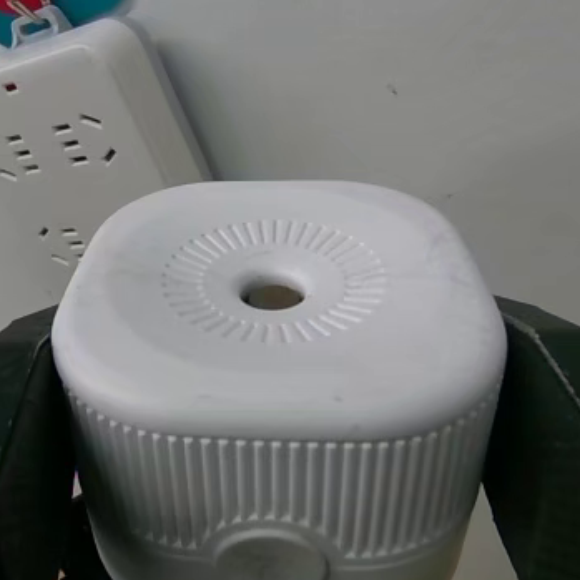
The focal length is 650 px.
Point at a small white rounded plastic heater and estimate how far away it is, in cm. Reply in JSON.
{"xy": [280, 353], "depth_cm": 7.3}
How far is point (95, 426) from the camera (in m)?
0.07
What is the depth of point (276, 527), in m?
0.07
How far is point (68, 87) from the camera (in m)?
0.21
